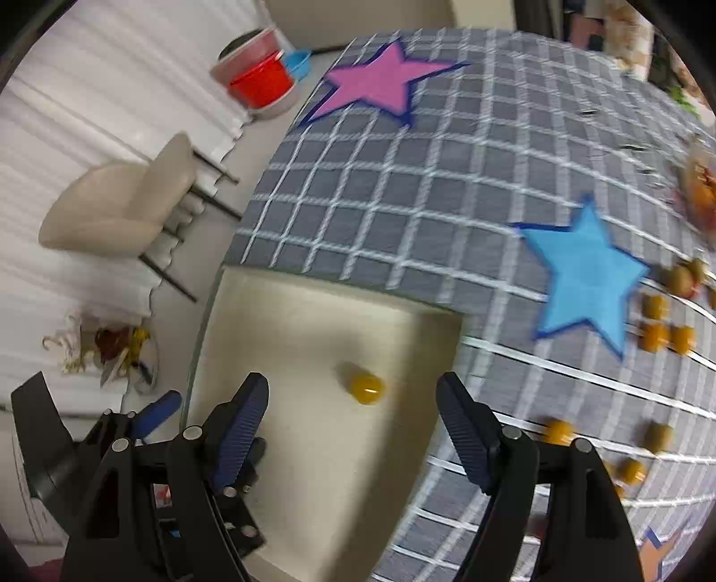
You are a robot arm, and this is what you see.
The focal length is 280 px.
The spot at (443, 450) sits 16.1 cm from the camera.
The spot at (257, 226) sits 26.8 cm from the camera.
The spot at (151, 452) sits 6.3 cm from the camera.
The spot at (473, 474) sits 6.9 cm from the camera.
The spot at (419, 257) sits 19.7 cm from the camera.
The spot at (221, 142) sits 123.7 cm from the camera.
